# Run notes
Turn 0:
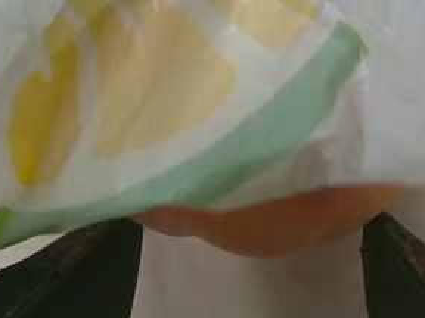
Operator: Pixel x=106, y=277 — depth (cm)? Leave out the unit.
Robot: 12.3
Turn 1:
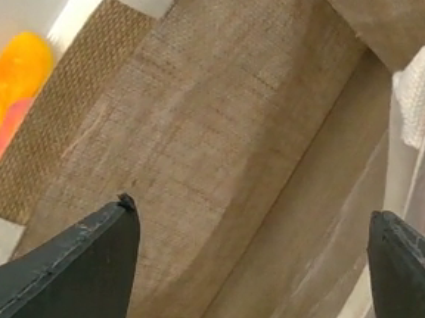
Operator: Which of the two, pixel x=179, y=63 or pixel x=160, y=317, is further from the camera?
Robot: pixel x=160, y=317
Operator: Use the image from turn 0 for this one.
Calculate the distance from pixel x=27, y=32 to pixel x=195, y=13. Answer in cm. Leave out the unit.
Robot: 2.6
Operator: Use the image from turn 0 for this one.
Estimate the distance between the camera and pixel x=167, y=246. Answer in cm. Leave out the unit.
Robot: 18.5
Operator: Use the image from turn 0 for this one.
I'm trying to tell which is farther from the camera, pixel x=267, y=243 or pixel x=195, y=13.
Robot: pixel x=267, y=243
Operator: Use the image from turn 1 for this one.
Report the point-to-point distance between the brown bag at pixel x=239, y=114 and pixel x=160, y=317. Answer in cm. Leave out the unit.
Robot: 16.2
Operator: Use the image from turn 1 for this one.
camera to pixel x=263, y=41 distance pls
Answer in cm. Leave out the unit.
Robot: 37.1
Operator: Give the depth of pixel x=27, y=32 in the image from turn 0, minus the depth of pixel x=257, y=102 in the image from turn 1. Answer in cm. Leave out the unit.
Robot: -29.6
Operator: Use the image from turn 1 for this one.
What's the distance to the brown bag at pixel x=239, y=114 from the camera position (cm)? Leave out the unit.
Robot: 39.4
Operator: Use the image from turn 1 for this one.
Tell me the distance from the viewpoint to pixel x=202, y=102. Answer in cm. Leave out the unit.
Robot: 37.6
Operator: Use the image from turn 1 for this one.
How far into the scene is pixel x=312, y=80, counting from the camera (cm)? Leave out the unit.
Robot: 43.1
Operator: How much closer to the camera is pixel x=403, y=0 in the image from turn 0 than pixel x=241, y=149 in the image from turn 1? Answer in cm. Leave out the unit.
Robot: 29.4
